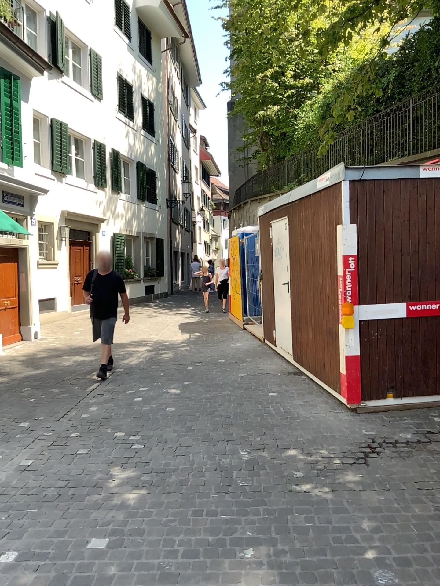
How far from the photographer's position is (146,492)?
11.1 feet

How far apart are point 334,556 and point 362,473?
1.02 metres

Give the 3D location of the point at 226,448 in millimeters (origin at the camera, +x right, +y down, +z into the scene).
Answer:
(50, 1323, 4105)

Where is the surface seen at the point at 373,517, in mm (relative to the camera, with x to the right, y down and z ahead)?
(917, 1360, 2939)

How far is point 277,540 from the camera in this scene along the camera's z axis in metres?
2.75

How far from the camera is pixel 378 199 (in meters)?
4.86

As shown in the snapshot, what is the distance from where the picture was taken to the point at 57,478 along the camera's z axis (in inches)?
144

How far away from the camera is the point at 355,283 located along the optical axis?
485cm

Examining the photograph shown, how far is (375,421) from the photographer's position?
4598mm

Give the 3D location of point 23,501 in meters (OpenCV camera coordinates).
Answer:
(-1.35, 1.44, 3.34)

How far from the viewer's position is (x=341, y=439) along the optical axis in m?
4.19

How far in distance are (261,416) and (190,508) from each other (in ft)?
6.01

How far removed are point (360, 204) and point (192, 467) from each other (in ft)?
9.71

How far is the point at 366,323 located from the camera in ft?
16.0

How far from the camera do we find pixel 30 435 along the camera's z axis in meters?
4.57
